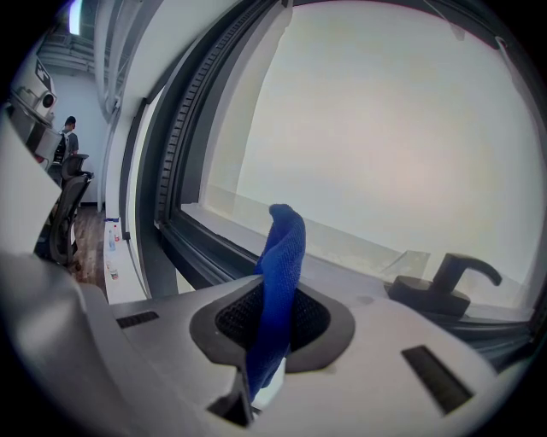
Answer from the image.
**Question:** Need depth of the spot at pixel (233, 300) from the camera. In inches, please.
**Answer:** Looks like 2.6in.

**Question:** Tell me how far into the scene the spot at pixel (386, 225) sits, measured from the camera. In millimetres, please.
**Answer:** It's about 115mm away.

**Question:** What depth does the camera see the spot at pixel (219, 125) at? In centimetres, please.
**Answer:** 21.4cm, roughly.

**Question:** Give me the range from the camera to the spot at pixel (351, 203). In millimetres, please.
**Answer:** It's about 133mm away.

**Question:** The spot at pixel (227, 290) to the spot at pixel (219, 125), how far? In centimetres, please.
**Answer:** That's roughly 27.9cm.

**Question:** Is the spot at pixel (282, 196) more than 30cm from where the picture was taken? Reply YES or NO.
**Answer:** NO

